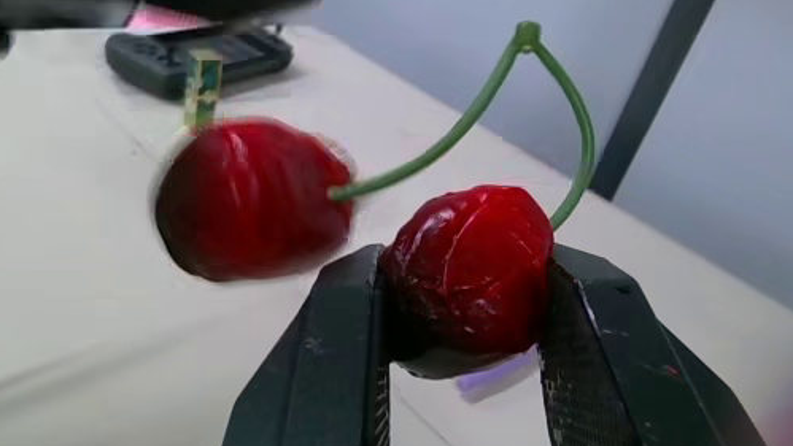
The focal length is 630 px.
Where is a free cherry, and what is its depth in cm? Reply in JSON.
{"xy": [250, 202], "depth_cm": 8.9}
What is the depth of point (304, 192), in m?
0.096
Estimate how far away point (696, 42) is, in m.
0.711
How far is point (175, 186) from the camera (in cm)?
9.6
